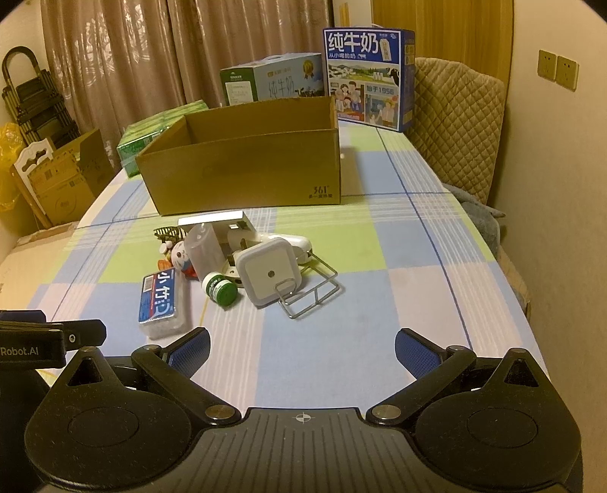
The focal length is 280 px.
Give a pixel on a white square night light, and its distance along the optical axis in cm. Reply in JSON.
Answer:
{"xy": [270, 272], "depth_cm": 30.9}

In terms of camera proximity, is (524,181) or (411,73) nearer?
(411,73)

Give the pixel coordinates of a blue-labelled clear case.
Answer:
[162, 300]

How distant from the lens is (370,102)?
64.0cm

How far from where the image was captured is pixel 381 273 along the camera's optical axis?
1.113 feet

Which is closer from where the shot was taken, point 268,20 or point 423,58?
point 423,58

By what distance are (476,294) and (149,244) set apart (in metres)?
0.49

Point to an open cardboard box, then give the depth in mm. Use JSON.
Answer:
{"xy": [247, 167], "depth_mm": 403}

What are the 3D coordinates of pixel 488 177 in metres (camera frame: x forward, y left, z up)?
(0.802, -0.644, 0.296)

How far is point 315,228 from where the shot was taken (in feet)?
1.35

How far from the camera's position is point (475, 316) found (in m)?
0.28

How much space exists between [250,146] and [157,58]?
4.963 ft

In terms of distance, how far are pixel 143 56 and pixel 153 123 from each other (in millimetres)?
1083

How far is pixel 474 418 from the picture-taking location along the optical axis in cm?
4.8

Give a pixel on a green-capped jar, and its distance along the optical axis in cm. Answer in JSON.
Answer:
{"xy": [221, 289], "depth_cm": 30.8}

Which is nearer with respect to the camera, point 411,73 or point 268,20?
point 411,73

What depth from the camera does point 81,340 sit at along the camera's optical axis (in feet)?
0.44

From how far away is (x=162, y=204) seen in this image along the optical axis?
18.18 inches

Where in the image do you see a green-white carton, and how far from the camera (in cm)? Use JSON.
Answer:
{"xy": [271, 78], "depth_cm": 56.4}

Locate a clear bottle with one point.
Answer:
(206,251)

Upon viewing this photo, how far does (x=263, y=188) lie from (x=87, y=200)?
1159mm

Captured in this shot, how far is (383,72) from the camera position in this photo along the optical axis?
1.828 feet

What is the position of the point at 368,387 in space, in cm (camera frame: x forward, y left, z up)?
(24.3, -6.1, -11.6)
